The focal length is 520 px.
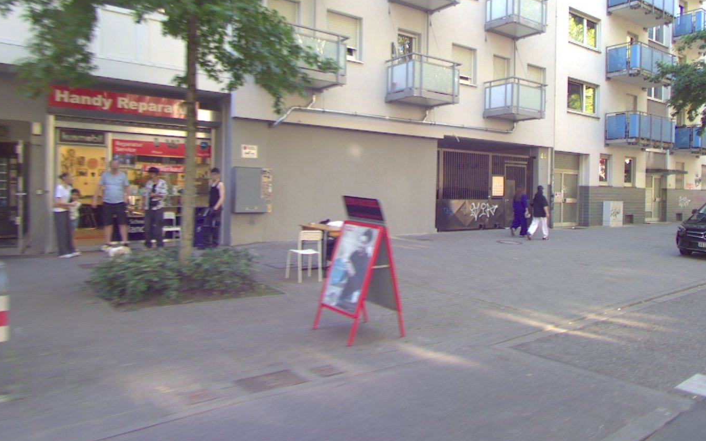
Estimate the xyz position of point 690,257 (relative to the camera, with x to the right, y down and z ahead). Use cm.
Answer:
(802, 85, 1210)

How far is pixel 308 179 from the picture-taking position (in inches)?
527

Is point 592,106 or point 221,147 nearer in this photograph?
point 221,147

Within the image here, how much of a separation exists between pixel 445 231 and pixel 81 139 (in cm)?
1011

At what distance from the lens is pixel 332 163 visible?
542 inches

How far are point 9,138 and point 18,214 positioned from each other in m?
1.70

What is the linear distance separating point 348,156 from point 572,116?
10996mm

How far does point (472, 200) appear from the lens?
679 inches

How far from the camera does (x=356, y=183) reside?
14.3 metres

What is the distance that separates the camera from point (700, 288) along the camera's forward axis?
8417 mm

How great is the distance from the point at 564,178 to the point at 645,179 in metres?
6.03

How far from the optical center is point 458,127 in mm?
16120

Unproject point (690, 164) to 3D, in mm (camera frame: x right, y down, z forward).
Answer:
(17854, -2844, 26687)

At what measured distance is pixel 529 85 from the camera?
16226mm

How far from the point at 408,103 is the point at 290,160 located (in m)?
4.07

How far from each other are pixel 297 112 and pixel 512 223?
24.7 feet

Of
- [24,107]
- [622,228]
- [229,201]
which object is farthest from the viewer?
[622,228]

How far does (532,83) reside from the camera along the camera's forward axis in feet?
53.5

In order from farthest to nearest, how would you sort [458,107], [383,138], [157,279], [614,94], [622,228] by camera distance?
[614,94]
[622,228]
[458,107]
[383,138]
[157,279]

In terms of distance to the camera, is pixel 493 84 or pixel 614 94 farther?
pixel 614 94

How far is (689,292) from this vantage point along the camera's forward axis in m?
8.00

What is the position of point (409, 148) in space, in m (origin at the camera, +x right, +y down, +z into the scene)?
(1.70, -2.06, 15.30)
